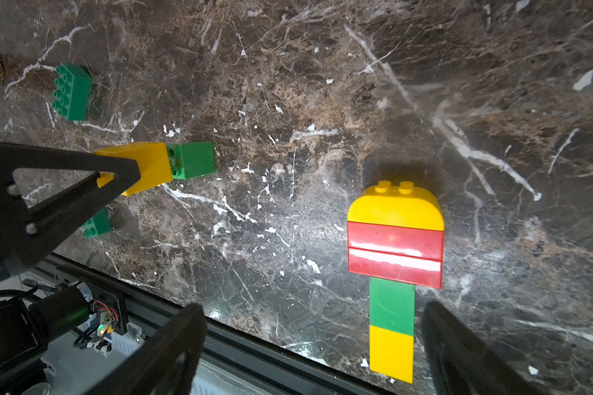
Question: What's your best estimate of how long the green oblong brick at pixel [71, 92] is?
Answer: 71 millimeters.

